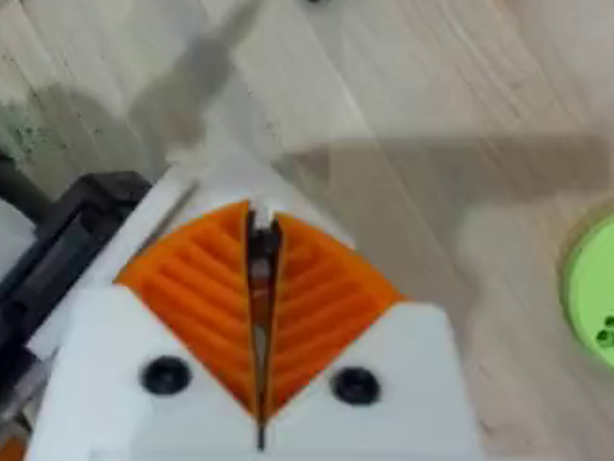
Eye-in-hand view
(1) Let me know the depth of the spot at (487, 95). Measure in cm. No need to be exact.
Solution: 37 cm.
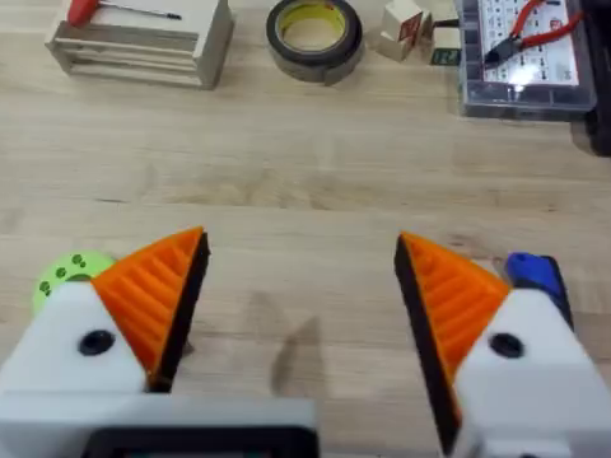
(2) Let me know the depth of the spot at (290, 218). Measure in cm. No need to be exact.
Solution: 48 cm.
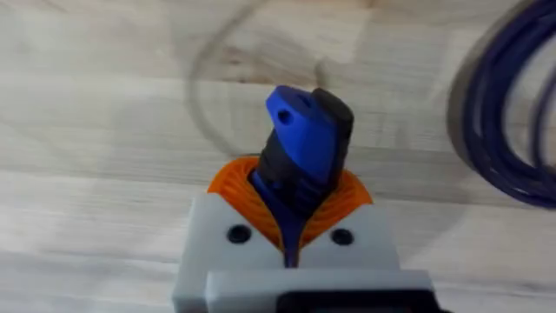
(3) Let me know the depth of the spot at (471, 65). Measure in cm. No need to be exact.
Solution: 23 cm.
